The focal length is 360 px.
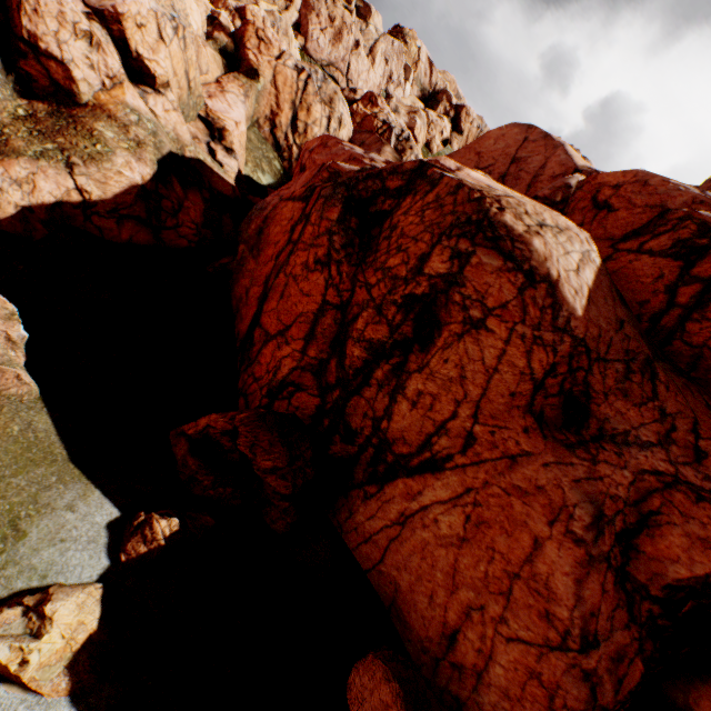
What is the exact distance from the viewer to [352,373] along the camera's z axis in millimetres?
11961

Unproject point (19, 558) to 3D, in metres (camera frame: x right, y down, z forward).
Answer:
(-7.37, 4.45, 7.80)

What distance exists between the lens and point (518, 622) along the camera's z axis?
9719 mm

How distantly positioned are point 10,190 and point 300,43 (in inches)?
1521

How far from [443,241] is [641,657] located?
1267 centimetres

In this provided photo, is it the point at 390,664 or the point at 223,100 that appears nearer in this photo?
the point at 390,664

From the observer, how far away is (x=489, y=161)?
115 feet

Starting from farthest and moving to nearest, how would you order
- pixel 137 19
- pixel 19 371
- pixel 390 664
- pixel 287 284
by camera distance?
pixel 137 19 → pixel 287 284 → pixel 19 371 → pixel 390 664

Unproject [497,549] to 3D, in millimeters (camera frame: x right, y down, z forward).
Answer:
(4152, 5683, 10422)

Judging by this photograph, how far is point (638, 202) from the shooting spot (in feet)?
56.3

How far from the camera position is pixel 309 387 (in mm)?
12633

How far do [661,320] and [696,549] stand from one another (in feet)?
29.1

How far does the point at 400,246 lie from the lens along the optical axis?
11781mm

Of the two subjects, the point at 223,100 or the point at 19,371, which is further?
the point at 223,100

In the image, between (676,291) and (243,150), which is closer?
(676,291)

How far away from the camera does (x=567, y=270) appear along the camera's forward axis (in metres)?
11.0

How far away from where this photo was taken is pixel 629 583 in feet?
33.3

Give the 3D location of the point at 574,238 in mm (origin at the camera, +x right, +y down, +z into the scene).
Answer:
(7348, -3925, 11906)

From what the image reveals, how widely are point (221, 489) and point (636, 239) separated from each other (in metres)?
20.2

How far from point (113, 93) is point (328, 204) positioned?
12382 millimetres

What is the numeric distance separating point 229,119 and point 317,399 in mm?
22183

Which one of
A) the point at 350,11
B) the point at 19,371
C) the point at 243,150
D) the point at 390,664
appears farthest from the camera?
the point at 350,11

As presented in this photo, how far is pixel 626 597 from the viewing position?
9.99 m
